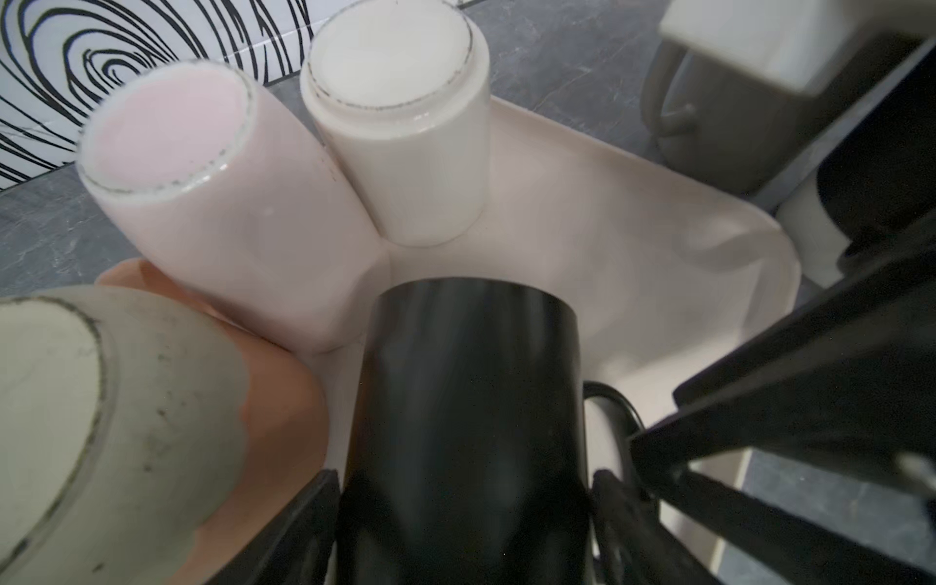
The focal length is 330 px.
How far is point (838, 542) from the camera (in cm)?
6.7
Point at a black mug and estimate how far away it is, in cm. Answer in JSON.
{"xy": [466, 494], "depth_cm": 7.5}
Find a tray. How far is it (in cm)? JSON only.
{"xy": [671, 264], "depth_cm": 18.2}
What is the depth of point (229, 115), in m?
0.097
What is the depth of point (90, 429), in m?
0.074
